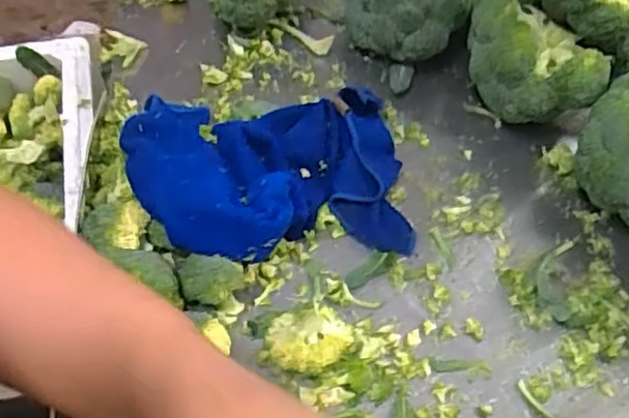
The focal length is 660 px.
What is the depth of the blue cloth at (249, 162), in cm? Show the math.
Edge pixels: (128, 183), (399, 170)
Real span ≈ 23.0 cm
Apparent span = sqrt((399 - 128)^2 + (183 - 170)^2) = 271 px
Depth = focal length * real span / apparent span = 660 * 23.0 / 271 = 56.0 cm
